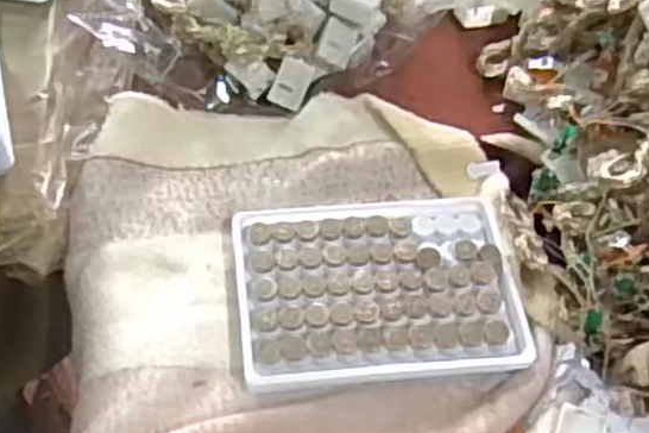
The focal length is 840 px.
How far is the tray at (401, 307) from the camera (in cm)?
39.5
